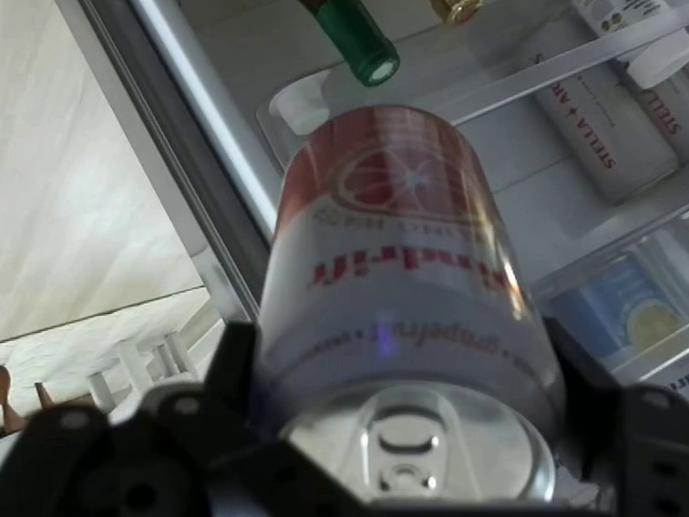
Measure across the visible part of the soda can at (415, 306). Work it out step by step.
Physical span ≈ 5.9 cm
Endpoints: (265, 290), (541, 321)
Span in the image = √((541 - 265)² + (321 - 290)²) = 278 px
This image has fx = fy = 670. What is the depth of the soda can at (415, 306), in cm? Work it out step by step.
Depth = focal length · physical span / span in the image = 670 · 5.9 / 278 = 14.2 cm
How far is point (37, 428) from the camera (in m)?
0.111
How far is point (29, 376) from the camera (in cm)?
345.8
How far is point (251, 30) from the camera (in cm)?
55.4
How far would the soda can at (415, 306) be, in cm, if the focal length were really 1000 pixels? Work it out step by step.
Depth = focal length · physical span / span in the image = 1000 · 5.9 / 278 = 21.2 cm
